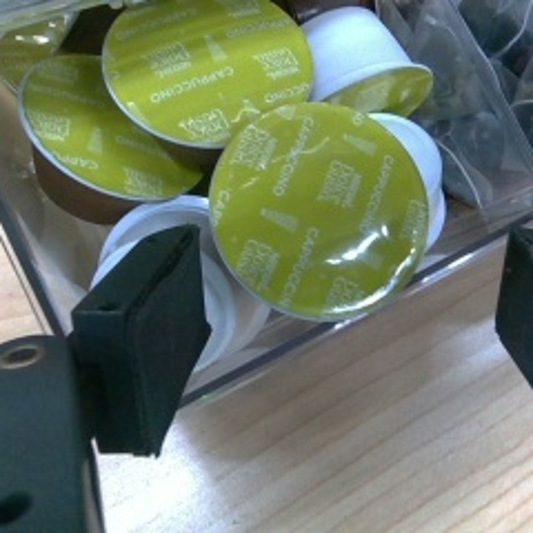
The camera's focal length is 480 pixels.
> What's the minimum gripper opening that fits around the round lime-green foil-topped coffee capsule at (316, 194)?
roughly 5.2 cm
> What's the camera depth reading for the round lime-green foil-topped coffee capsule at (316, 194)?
roughly 11.2 cm
